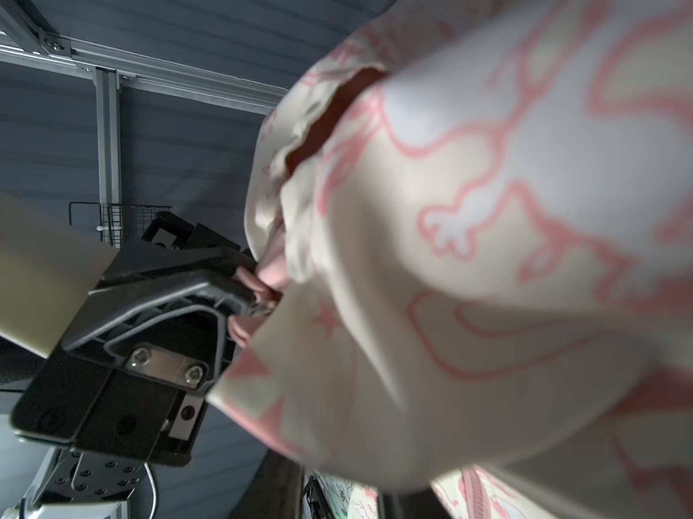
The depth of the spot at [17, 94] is 48.4 centimetres.
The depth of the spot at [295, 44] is 47.5 centimetres.
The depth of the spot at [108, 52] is 49.7 centimetres.
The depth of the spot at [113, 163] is 54.1 centimetres.
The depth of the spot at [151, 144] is 56.6 centimetres.
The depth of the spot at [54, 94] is 50.2 centimetres.
